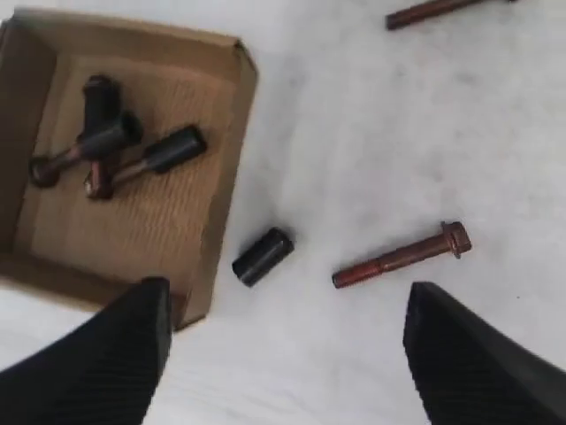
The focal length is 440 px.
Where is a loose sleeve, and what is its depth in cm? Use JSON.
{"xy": [263, 255], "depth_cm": 24.5}
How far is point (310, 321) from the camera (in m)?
0.25
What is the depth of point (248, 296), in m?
0.26
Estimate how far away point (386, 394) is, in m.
0.24
